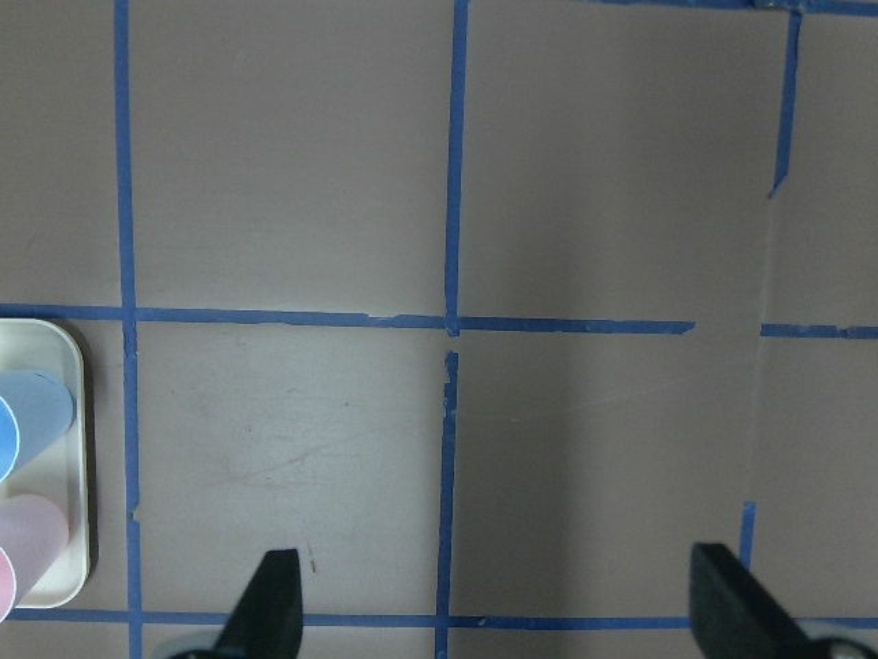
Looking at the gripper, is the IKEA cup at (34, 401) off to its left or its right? Left.
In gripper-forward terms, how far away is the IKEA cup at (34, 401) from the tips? Around 256 mm.
